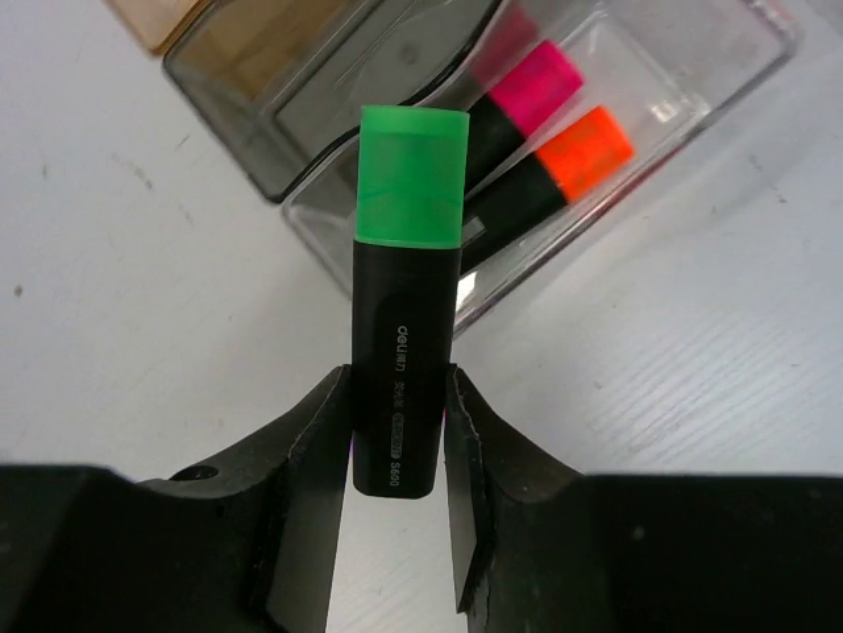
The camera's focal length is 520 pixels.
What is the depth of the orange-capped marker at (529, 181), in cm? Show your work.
Real span ≈ 2.6 cm
Edge pixels: (516, 163), (552, 214)
Span in the image = √((552 − 516)² + (214 − 163)²) = 62 px
Distance from the camera = focal length × real span ÷ span in the image = 520 × 2.6 ÷ 62 = 21.8 cm
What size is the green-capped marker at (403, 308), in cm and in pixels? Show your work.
Real span ≈ 10.4 cm
Edge pixels: (393, 496), (415, 109)
Span in the image = √((415 − 393)² + (496 − 109)²) = 388 px
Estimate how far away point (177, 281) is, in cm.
28.2
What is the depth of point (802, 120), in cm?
20.5
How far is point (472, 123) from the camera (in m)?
0.22
